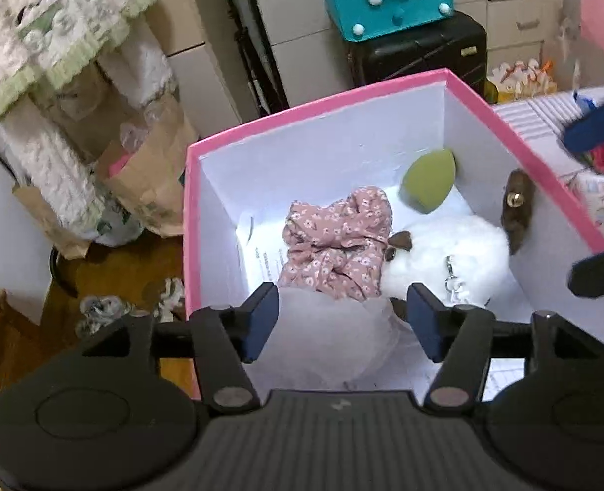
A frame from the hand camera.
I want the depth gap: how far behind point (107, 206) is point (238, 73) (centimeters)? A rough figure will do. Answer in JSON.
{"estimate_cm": 19}
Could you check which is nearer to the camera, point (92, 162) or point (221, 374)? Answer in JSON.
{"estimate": "point (221, 374)"}
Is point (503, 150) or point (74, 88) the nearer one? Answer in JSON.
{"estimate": "point (503, 150)"}
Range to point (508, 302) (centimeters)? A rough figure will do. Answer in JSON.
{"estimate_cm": 23}
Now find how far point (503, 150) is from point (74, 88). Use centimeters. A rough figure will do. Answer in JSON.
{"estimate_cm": 118}
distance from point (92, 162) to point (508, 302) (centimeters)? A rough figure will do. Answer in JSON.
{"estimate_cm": 124}
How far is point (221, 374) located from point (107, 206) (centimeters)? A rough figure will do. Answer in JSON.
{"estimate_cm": 105}
